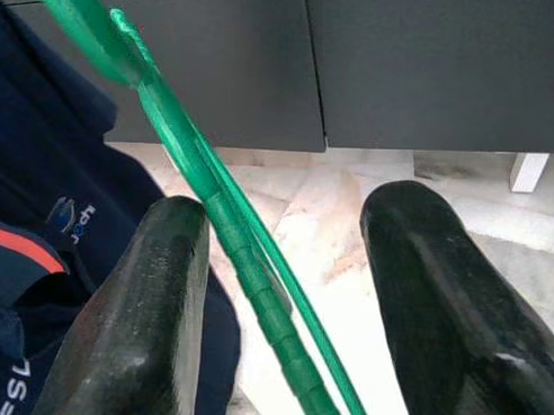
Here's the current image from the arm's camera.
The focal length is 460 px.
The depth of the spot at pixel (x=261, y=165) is 1.037 m.
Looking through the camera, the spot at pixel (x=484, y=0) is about 0.498 m away.
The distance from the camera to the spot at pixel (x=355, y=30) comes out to 0.562 m.
